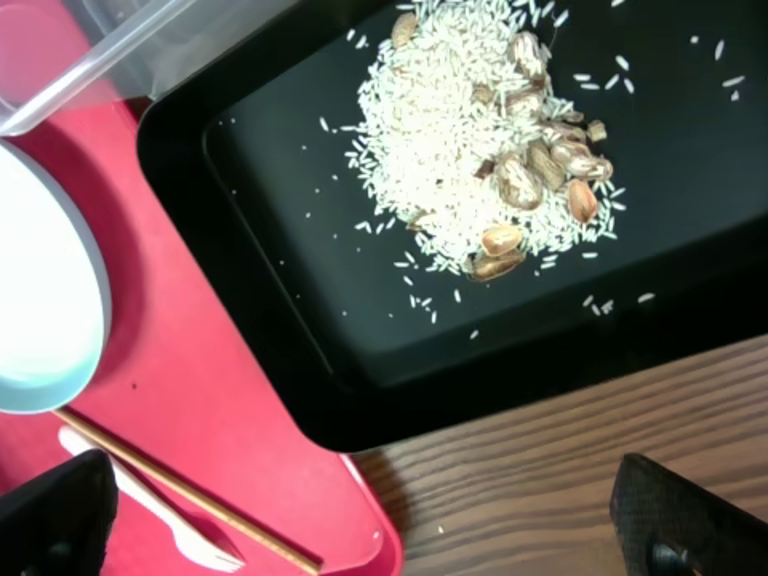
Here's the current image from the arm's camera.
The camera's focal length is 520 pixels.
How far apart sideways are the gripper tips and the red tray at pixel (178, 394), and in what direction? [centimetres]
Maybe 11.6 cm left.

With 10 cm more along my pointing direction, would I still be short of the red tray? Answer yes or no.
yes

